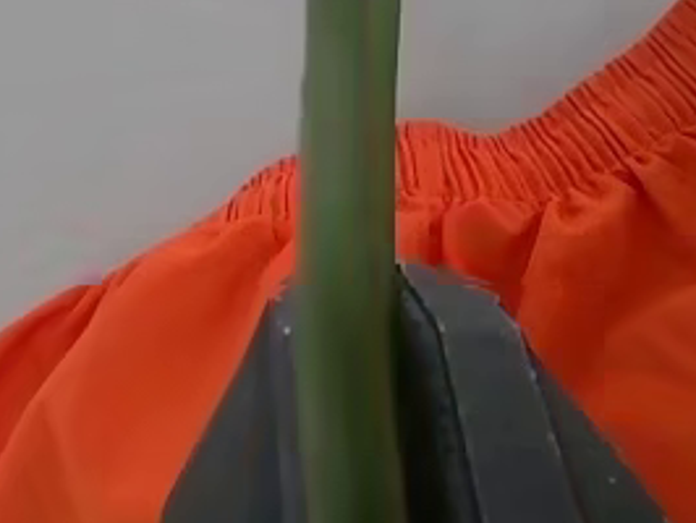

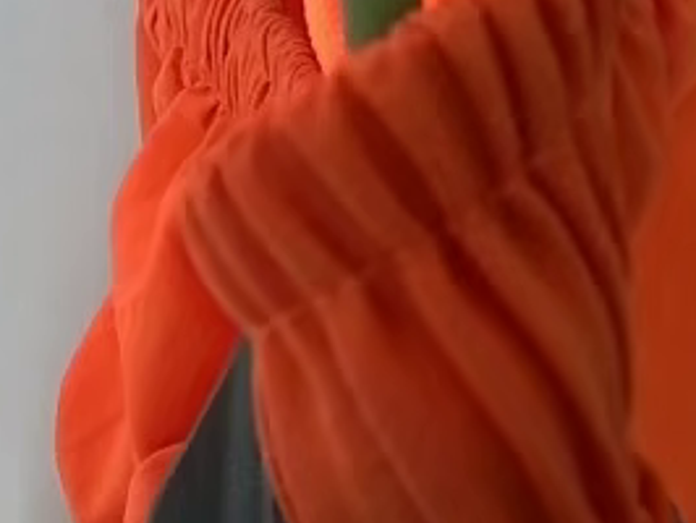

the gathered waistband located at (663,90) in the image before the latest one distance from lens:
22 centimeters.
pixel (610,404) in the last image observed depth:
7 centimeters.
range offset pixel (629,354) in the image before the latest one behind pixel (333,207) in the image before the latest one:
12 centimeters.
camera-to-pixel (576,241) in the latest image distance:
8 centimeters.
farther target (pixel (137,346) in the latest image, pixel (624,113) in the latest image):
Pixel (137,346) in the latest image.
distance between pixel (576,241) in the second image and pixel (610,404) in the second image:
1 centimeter.
